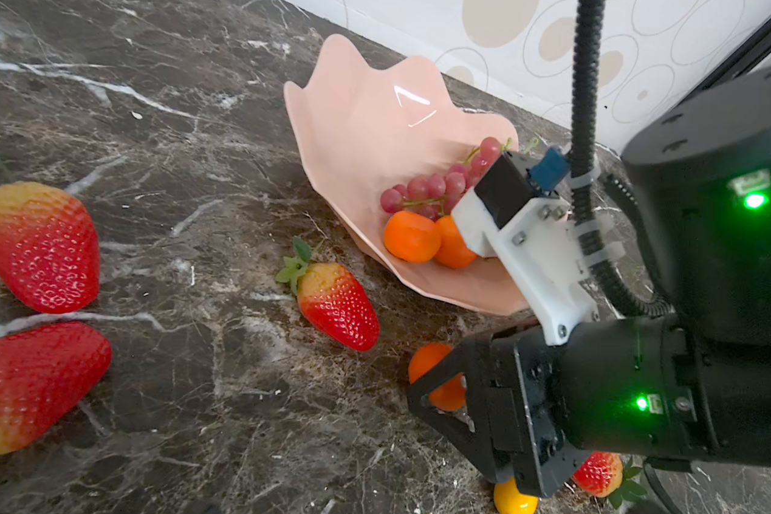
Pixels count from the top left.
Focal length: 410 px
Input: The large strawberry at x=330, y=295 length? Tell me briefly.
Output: Roughly 7.2 centimetres at its longest.
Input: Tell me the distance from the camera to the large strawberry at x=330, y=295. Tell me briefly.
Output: 24.2 centimetres or so.
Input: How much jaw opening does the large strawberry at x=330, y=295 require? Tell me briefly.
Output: Best guess: 3.6 centimetres.
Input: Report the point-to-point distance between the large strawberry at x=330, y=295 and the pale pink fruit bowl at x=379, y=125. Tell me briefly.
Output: 18.5 centimetres or so.
